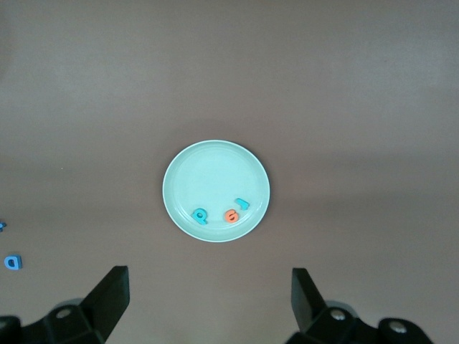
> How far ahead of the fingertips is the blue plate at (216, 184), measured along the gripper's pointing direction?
Looks like 0.368 metres.
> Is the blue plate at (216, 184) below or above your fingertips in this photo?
In the photo, the blue plate at (216, 184) is above the fingertips.
